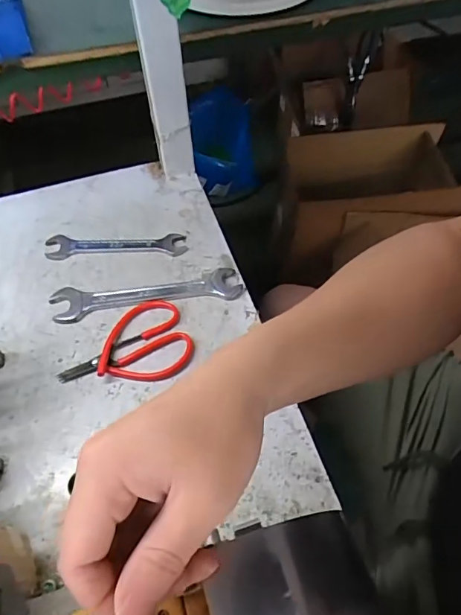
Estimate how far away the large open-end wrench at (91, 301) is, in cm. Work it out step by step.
Edges: (49, 303), (238, 276)
Real size across the view ≈ 20.2 cm
Size in pixels = √((238 − 49)² + (303 − 276)²) = 191 px
Focal length ≈ 460 px
Depth = focal length × real size / size in pixels = 460 × 20.2 / 191 = 48.6 cm
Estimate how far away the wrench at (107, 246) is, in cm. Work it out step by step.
Edges: (46, 246), (186, 245)
Real size across the view ≈ 16.1 cm
Size in pixels = √((186 − 46)² + (246 − 245)²) = 140 px
Depth = focal length × real size / size in pixels = 460 × 16.1 / 140 = 52.9 cm
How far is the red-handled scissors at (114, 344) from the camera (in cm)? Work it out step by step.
Edges: (58, 378), (180, 317)
Real size across the view ≈ 13.5 cm
Size in pixels = √((180 − 58)² + (378 − 317)²) = 136 px
Depth = focal length × real size / size in pixels = 460 × 13.5 / 136 = 45.7 cm
